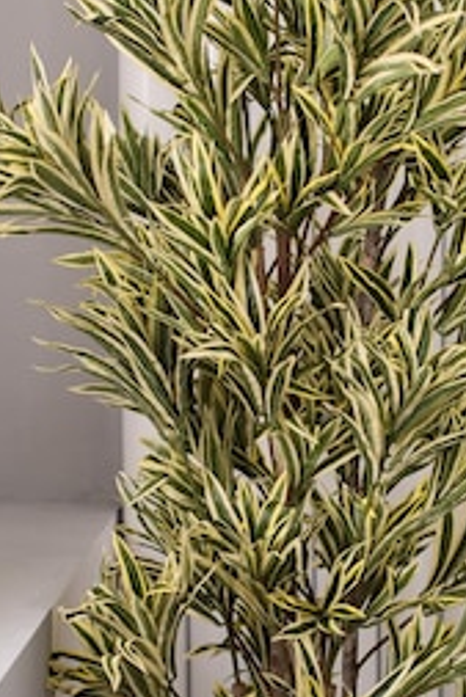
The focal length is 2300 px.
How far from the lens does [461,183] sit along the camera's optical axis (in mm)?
2077

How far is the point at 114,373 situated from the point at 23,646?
27 cm

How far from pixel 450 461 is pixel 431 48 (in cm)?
38

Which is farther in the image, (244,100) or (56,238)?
(56,238)

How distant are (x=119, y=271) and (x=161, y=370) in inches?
3.9

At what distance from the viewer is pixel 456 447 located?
6.94 ft

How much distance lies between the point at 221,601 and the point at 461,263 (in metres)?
0.39

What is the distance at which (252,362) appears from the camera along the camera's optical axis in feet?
6.50

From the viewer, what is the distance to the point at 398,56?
1904 mm

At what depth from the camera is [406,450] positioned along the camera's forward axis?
208cm

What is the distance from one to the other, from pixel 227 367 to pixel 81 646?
1.36 feet

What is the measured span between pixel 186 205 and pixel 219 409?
20cm

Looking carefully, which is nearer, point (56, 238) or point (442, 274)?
point (442, 274)

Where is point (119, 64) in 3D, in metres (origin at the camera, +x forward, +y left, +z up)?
(2.63, 0.13, 0.32)

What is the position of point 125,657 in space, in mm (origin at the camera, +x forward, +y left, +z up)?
(2066, 97, -278)

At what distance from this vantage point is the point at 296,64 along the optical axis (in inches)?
79.8

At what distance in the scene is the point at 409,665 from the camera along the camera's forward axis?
2.08 m

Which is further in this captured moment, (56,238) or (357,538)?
(56,238)

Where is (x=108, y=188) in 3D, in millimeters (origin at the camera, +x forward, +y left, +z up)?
(2035, 108, 139)

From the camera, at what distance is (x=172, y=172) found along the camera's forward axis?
2.12m

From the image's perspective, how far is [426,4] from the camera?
2.03 metres
